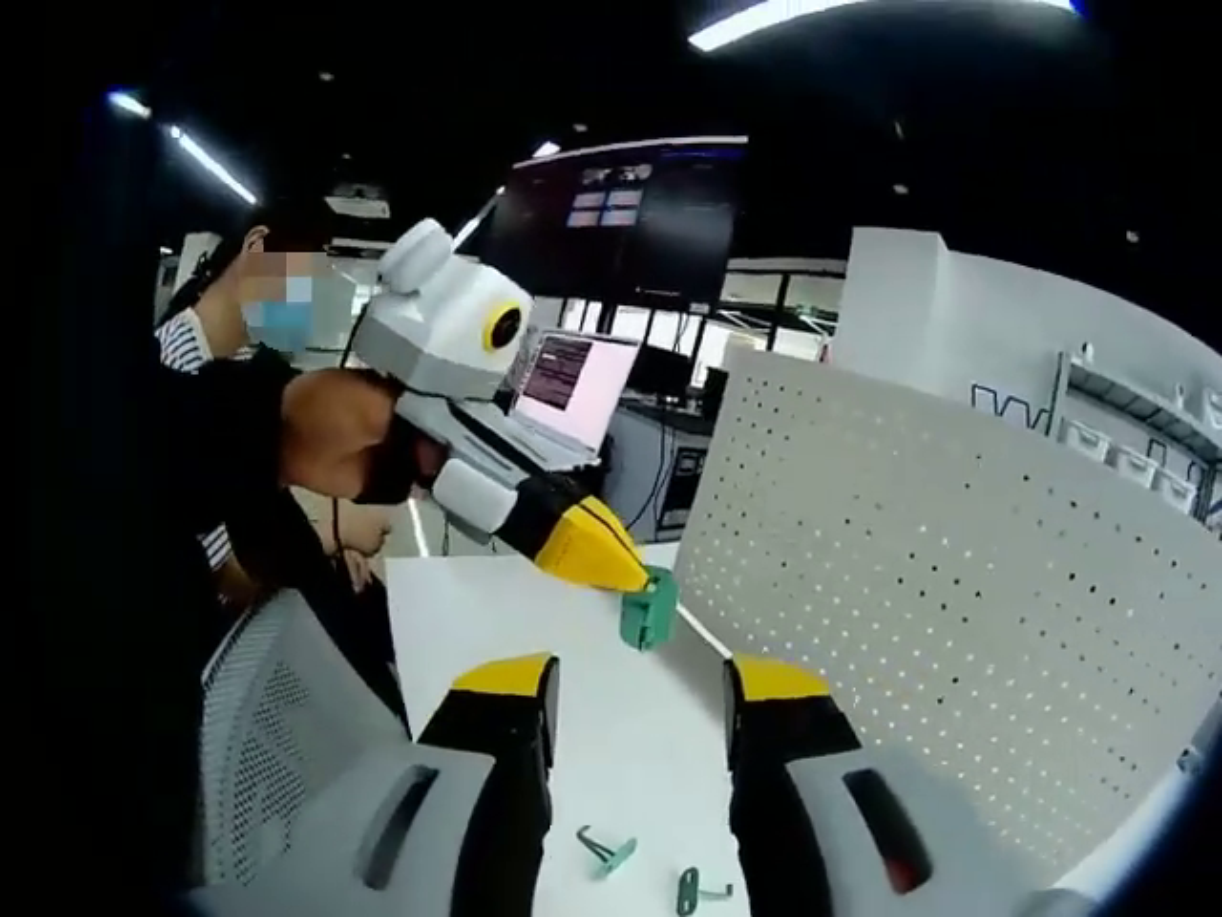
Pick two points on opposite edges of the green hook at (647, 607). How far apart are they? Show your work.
Physical size ≈ 2.6 cm
Opposite edges: (620, 606), (676, 610)
Apparent size = √((676 - 620)² + (610 - 606)²) = 56 px
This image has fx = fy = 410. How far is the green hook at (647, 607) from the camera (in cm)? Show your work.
Distance from the camera = focal length · physical size / apparent size = 410 · 2.6 / 56 = 19.0 cm
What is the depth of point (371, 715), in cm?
22.1
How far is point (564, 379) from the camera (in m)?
0.861
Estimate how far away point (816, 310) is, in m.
3.390
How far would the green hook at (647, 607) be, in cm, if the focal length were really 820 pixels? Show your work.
Distance from the camera = focal length · physical size / apparent size = 820 · 2.6 / 56 = 38.1 cm
